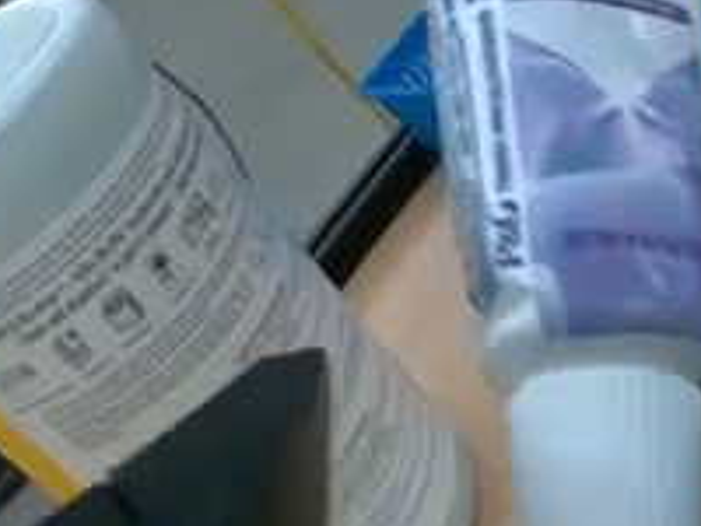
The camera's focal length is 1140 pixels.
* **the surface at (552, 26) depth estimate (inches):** 4
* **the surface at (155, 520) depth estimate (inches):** 3
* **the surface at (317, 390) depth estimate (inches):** 4
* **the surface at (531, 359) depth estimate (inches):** 4
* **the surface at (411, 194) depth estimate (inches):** 22
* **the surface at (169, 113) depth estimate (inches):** 12
